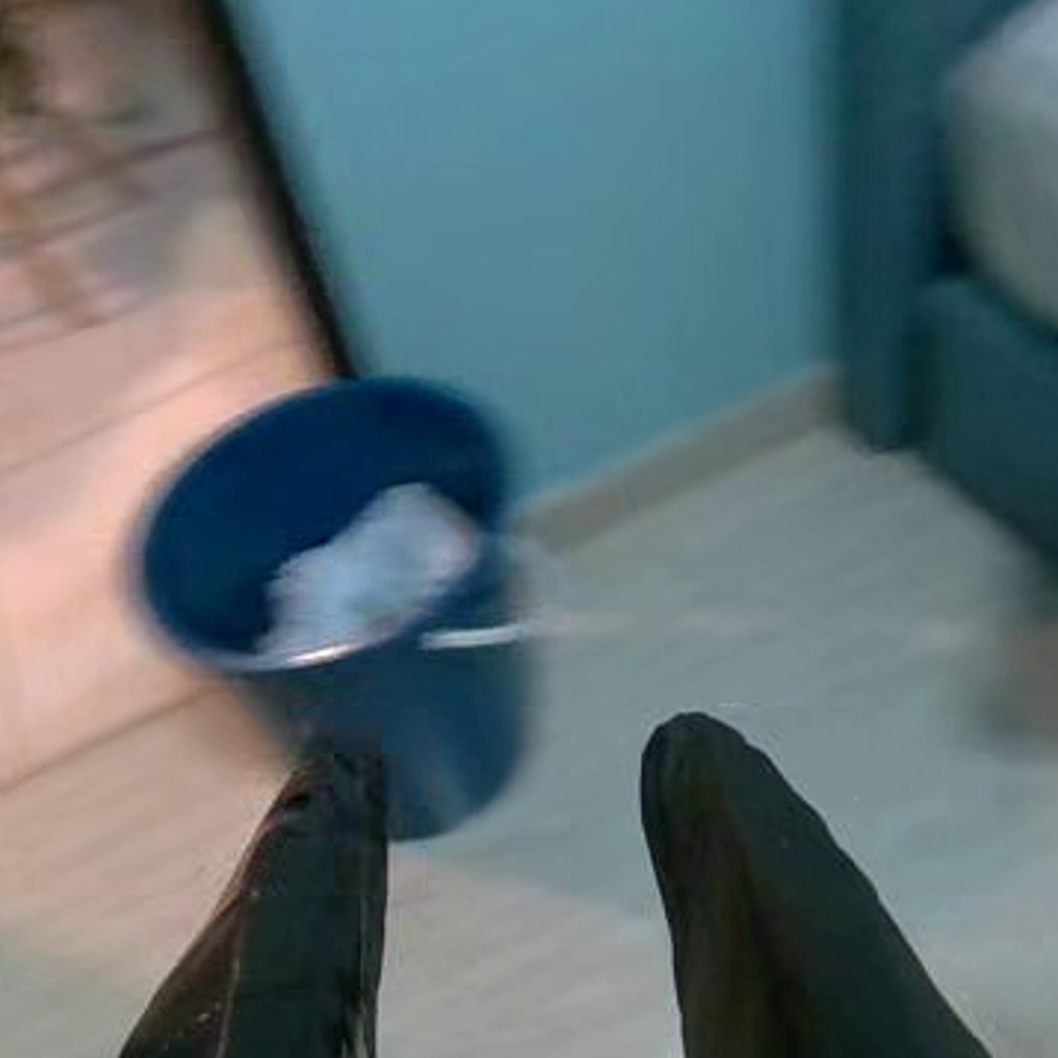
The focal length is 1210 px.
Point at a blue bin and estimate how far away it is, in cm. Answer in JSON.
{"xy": [424, 695], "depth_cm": 83.7}
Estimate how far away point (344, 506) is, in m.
1.020
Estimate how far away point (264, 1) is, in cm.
76.1
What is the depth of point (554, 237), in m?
0.945
